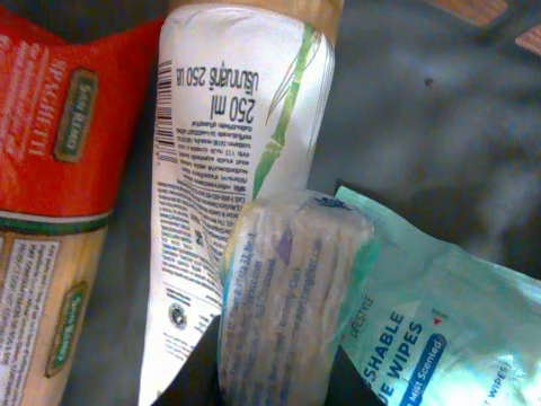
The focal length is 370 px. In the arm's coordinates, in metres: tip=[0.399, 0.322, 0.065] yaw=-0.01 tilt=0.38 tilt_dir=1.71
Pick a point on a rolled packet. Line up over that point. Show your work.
Rolled packet: at (287, 281)
Spot straight below the gripper: (268, 333)
Gap right in the picture ≈ 0.006 m
Gap up in the picture ≈ 0.024 m
Picture right, in the arm's axes = (cos(yaw), sin(yaw)) = (cos(-0.01), sin(-0.01)) = (1.000, -0.010)
Picture up, in the arm's axes = (-sin(yaw), cos(yaw)) = (0.010, 1.000)
Move = gap right * picture right + gap up * picture up = 0.006 * (1.000, -0.010) + 0.024 * (0.010, 1.000) = (0.006, 0.024) m
Goal = tip + move = (0.399, 0.322) + (0.006, 0.024) = (0.405, 0.346) m
Length of the move = sqrt(0.006^2 + 0.024^2) = 0.025 m
Already lined up (within 0.02 m)? 0.025 >= 0.02, so no
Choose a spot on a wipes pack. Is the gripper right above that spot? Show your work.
Wipes pack: at (451, 327)
Spot straight below the gripper: (268, 333)
Gap right in the picture ≈ 0.049 m
Gap up in the picture ≈ 0.000 m
Picture right, in the arm's axes = (cos(yaw), sin(yaw)) = (cos(-0.01), sin(-0.01)) = (1.000, -0.010)
Picture up, in the arm's axes = (-sin(yaw), cos(yaw)) = (0.010, 1.000)
Move = gap right * picture right + gap up * picture up = 0.049 * (1.000, -0.010) + 0.000 * (0.010, 1.000) = (0.049, 0.000) m
Goal = tip + move = (0.399, 0.322) + (0.049, 0.000) = (0.448, 0.322) m
Length of the move = sqrt(0.049^2 + 0.000^2) = 0.049 m
Lined up (within 0.02 m)? 0.049 >= 0.02, so no
